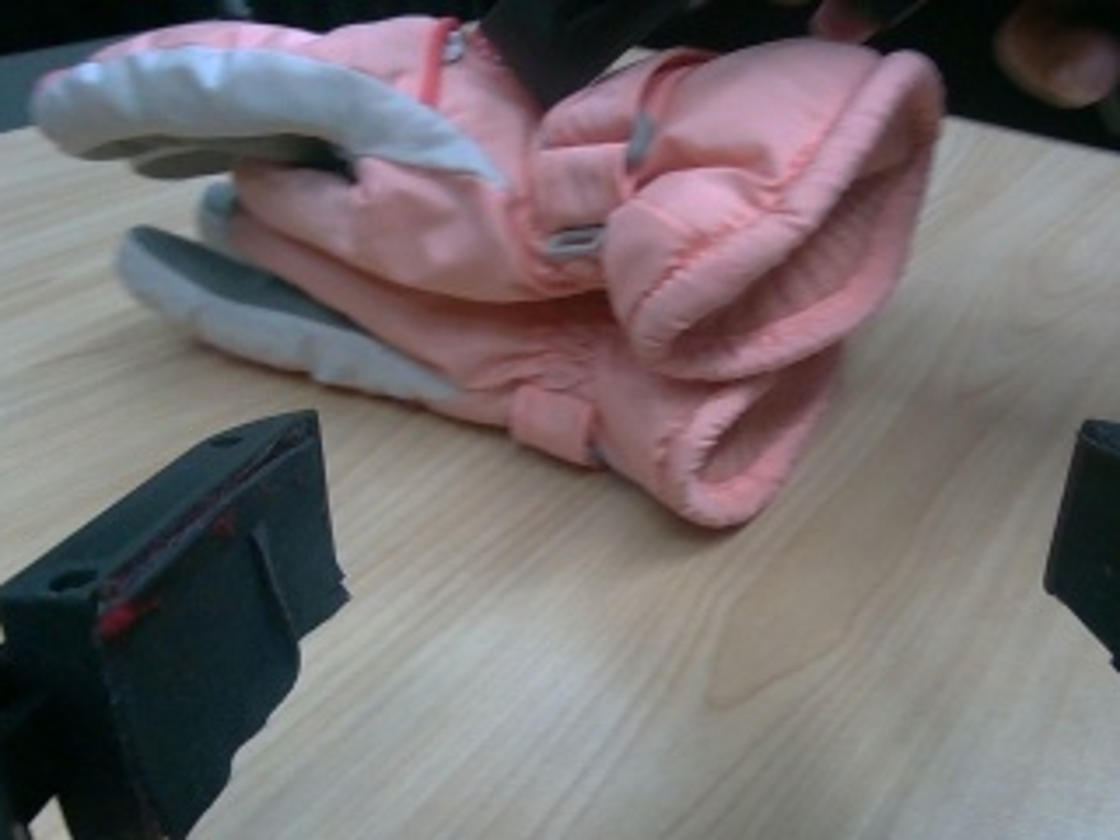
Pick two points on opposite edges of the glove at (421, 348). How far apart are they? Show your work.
Real size ≈ 20.3 cm
Endpoints: (119, 271), (803, 447)
Apparent size = √((803 − 119)² + (447 − 271)²) = 706 px
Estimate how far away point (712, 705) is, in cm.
14.8
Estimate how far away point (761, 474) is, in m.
0.184
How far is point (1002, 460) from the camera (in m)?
0.202
